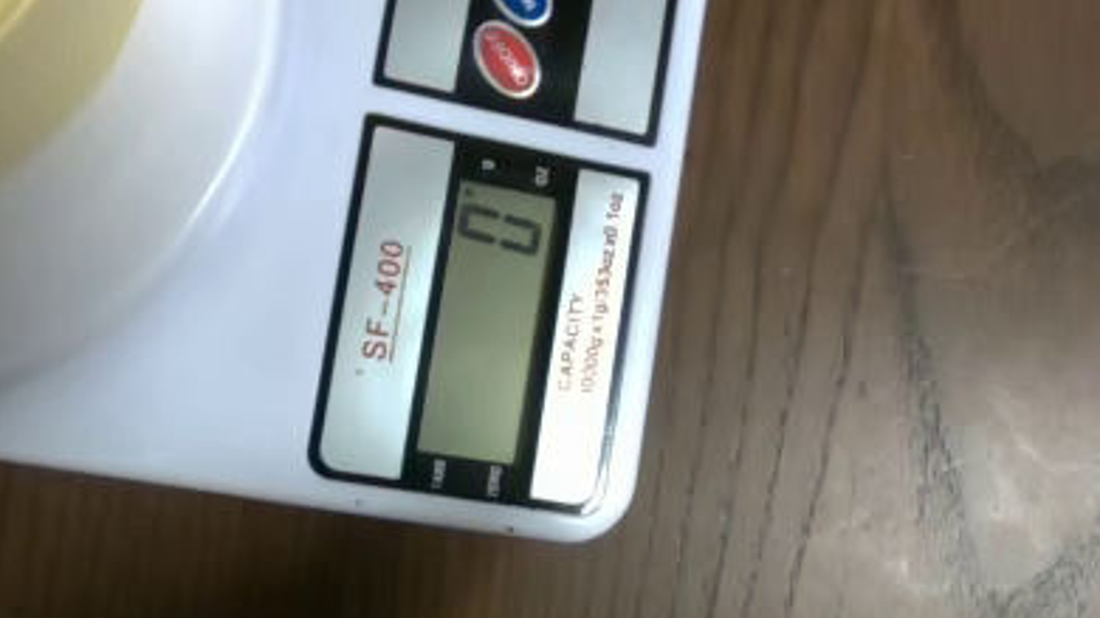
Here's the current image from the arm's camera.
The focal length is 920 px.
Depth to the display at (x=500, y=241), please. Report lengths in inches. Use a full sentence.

Along the camera's viewing axis, the display at (x=500, y=241) is 6.9 in out.

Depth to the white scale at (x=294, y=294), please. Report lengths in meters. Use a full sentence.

From the viewpoint of this photo, the white scale at (x=294, y=294) is 0.167 m away.

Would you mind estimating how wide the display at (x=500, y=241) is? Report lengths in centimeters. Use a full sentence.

From the image, the width of the display at (x=500, y=241) is estimated at 1.8 cm.

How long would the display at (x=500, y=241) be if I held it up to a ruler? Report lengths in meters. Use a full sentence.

The overall length of the display at (x=500, y=241) works out to 0.052 m.

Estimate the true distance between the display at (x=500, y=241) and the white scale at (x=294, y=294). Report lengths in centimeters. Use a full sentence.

Measured in 3D, the distance from the display at (x=500, y=241) to the white scale at (x=294, y=294) is 4.0 cm.

